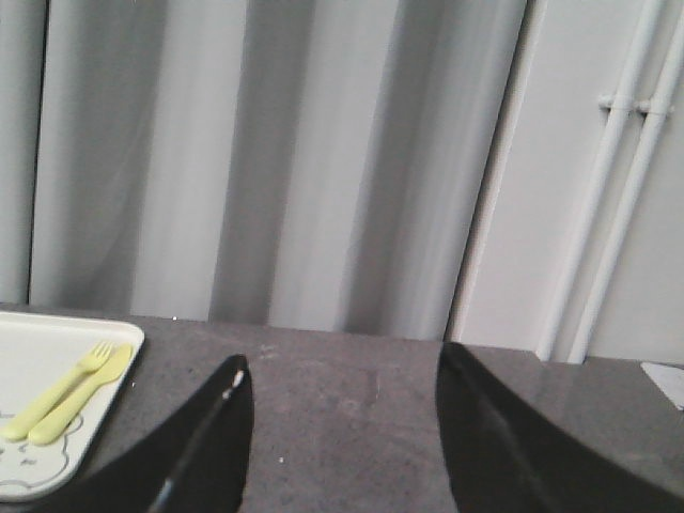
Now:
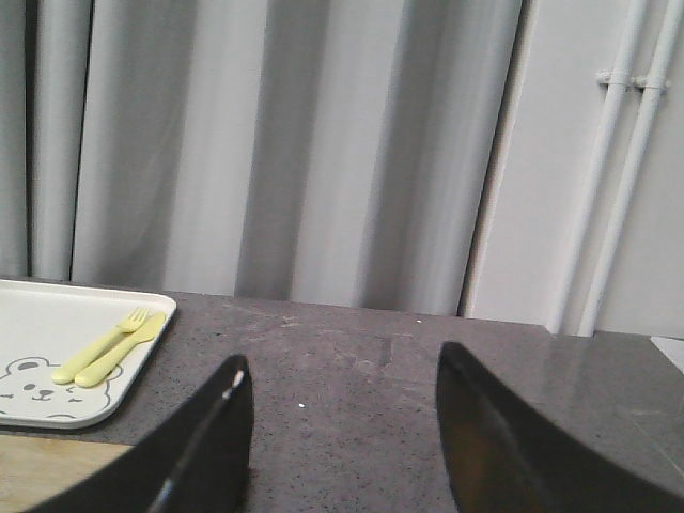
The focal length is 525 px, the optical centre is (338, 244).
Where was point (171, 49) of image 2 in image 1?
[141, 52]
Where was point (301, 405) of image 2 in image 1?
[281, 460]
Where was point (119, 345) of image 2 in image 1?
[80, 388]
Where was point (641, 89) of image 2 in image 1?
[644, 114]
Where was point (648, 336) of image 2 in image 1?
[639, 362]
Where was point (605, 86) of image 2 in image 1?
[607, 110]
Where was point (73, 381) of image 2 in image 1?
[26, 436]
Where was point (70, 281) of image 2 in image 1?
[27, 305]
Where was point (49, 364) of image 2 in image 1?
[1, 415]
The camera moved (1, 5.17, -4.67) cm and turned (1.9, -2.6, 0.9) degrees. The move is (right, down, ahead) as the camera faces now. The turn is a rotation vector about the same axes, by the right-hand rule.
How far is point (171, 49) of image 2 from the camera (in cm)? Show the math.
Match in image 1: (141, 52)
Lens distortion: small
Corrected for the turn = (141, 52) rotated by (-1.9, 2.6, -0.9) degrees = (167, 77)
Disparity in y = 77 - 49 = 28 px
Pixels from centre = 77 - 244 = -167 px
Depth = (focal length × move down - pixels from centre × move ahead) / disparity = (525 × 5.17 - (-167) × (-4.67)) / 28 = (2714.25 - 779.89) / 28 = 1934.36 / 28 = 69.1 cm
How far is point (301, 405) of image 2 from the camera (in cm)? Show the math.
Match in image 1: (281, 460)
Lens distortion: small
Corrected for the turn = (281, 460) rotated by (-1.9, 2.6, -0.9) degrees = (308, 480)
Disparity in y = 480 - 405 = 75 px
Pixels from centre = 480 - 244 = 236 px
Depth = (focal length × move down - pixels from centre × move ahead) / disparity = (525 × 5.17 - 236 × (-4.67)) / 75 = (2714.25 - (-1102.12)) / 75 = 3816.37 / 75 = 50.9 cm
